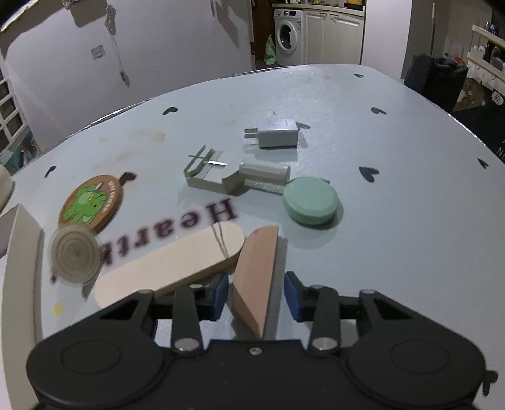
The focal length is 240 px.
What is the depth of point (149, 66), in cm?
76.5
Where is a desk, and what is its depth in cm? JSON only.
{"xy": [394, 221], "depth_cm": 19.3}
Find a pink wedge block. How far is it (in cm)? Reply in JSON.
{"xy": [255, 277], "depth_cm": 15.5}
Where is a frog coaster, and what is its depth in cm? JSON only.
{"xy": [89, 202], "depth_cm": 22.3}
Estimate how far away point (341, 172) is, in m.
0.234
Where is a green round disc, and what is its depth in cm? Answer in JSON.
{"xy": [311, 200], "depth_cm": 19.3}
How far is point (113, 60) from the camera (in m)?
0.669
